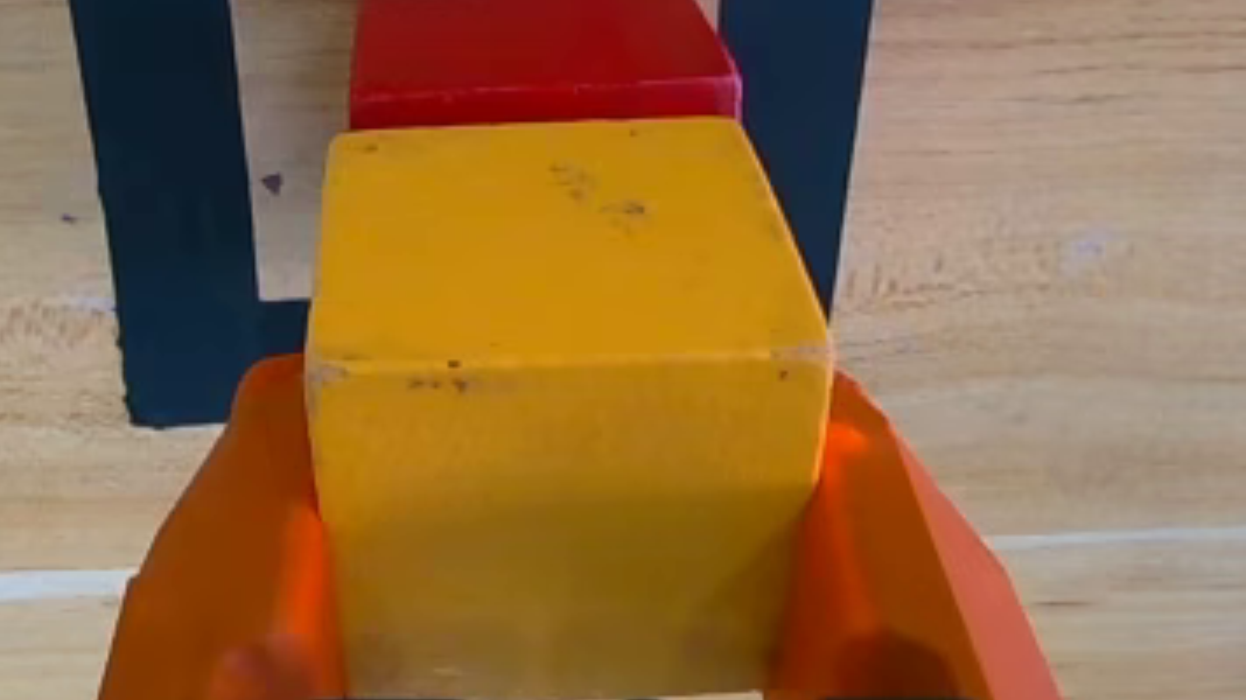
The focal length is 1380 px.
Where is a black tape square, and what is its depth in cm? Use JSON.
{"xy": [162, 19], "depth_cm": 17.2}
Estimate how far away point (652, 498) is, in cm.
11.7
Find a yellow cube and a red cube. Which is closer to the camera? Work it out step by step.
Yellow cube: at (568, 376), depth ≈ 11.0 cm
Red cube: at (540, 54), depth ≈ 14.7 cm
Depths: 11.0 < 14.7
Closer to the camera: yellow cube
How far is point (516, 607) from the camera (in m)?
0.124
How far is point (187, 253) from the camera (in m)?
0.188
